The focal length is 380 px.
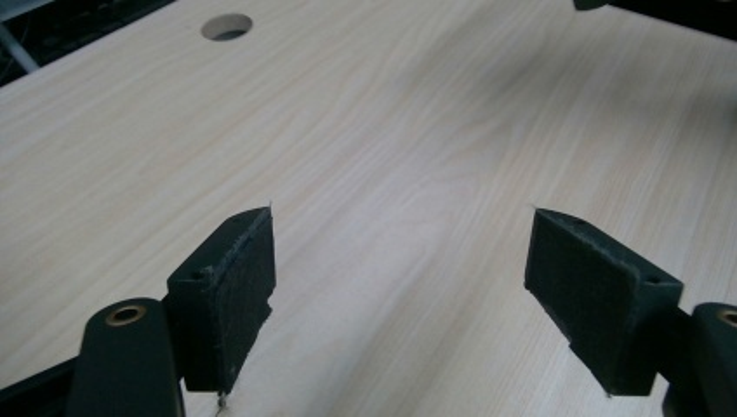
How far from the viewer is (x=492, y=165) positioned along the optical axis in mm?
259

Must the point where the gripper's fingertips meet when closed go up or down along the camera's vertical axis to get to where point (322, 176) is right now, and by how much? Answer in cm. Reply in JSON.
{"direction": "up", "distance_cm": 2.9}

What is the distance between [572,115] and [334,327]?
236 mm

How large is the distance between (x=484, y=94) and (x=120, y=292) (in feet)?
0.935

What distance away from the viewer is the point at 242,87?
0.312 m

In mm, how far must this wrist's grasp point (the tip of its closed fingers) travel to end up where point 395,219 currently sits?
122

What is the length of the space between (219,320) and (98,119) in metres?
0.306

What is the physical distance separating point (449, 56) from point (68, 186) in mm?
310

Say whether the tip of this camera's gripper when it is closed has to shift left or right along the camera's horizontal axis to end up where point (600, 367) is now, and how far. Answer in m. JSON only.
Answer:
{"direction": "right", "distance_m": 0.038}

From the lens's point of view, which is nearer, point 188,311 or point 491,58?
point 188,311

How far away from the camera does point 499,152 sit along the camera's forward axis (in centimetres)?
26.6

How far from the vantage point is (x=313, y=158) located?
26.6 cm

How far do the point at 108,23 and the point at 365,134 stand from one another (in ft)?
6.175

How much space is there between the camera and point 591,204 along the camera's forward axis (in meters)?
0.240

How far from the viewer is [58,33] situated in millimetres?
1536

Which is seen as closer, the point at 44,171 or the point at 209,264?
the point at 209,264

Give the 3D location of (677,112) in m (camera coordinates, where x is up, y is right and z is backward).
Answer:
(0.074, 0.235, -0.286)

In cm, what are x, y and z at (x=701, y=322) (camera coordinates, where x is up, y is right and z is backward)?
(-1.9, 5.6, -6.3)

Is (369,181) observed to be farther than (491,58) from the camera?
No

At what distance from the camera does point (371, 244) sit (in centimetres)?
22.7

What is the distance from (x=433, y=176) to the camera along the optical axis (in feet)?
0.836

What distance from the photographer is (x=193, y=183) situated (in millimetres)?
256

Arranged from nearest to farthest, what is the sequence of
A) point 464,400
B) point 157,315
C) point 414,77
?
point 157,315 < point 464,400 < point 414,77

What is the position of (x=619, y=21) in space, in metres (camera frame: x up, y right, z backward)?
(0.177, 0.237, -0.354)

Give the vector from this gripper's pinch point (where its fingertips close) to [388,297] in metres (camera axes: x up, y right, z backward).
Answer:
(-0.042, 0.001, -0.094)

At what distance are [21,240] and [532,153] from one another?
1.110ft

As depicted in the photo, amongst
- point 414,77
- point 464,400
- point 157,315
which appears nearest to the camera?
point 157,315
